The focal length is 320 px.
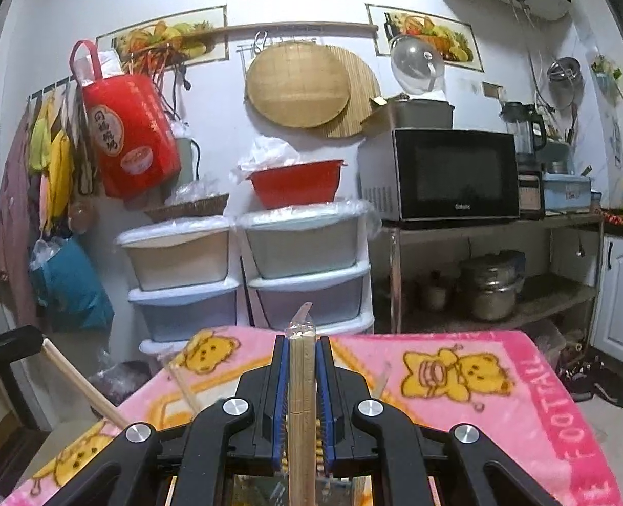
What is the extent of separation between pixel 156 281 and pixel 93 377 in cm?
51.7

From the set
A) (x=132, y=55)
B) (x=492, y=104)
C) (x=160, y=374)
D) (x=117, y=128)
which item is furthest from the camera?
(x=492, y=104)

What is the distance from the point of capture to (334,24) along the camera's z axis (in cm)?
103.3

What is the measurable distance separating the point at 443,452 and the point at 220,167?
1141 millimetres

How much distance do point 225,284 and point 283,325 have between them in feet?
0.67

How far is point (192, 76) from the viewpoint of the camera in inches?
39.47

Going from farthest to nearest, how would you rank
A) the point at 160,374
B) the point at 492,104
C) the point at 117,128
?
the point at 492,104 → the point at 117,128 → the point at 160,374

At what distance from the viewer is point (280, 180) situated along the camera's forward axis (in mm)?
828

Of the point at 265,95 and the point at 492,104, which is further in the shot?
the point at 492,104

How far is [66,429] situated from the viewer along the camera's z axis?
993mm

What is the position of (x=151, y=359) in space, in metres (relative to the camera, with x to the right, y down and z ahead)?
(-0.499, 0.329, 0.851)

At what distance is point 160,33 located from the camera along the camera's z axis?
941mm

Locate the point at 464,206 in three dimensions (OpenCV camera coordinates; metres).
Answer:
(0.437, -0.137, 0.817)

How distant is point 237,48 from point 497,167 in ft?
3.33

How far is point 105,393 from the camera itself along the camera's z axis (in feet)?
2.91

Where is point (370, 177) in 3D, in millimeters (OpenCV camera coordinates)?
(200, -256, 1036)

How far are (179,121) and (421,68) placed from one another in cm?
96.1

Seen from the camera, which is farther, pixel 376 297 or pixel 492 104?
pixel 492 104

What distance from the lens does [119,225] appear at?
1.02 meters

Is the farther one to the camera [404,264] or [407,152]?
[404,264]

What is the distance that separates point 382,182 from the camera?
941mm

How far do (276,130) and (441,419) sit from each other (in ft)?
3.41

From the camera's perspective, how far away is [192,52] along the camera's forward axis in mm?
984
